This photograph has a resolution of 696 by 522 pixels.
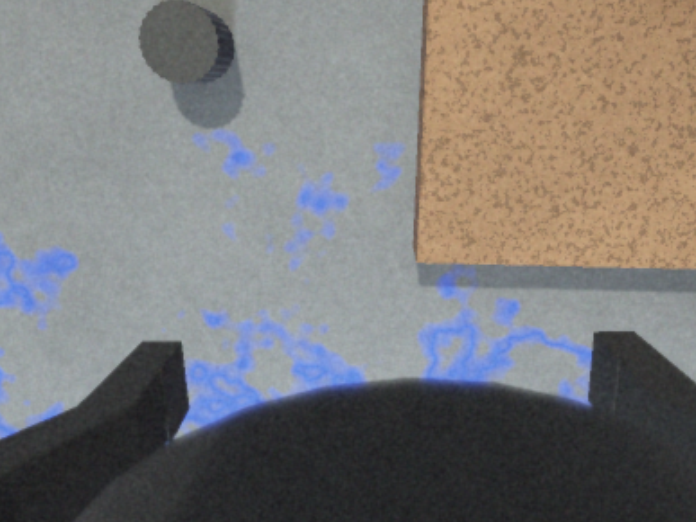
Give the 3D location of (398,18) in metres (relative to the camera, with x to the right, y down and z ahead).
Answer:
(0.017, -0.079, 0.191)

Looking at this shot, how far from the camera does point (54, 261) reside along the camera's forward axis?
0.723 ft

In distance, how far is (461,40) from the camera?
0.564 feet

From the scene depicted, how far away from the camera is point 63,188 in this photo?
0.697 feet

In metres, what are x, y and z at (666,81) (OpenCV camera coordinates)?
(0.096, -0.054, 0.172)

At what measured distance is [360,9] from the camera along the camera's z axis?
0.19m

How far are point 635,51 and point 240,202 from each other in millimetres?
136

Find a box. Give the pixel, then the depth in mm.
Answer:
(642, 112), 175 mm

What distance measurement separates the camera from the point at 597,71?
0.17 m

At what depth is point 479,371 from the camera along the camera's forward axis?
0.23 meters

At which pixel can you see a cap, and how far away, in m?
(186, 42), 0.176 m

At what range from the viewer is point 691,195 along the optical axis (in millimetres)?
182

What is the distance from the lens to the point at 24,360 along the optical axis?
0.763 feet
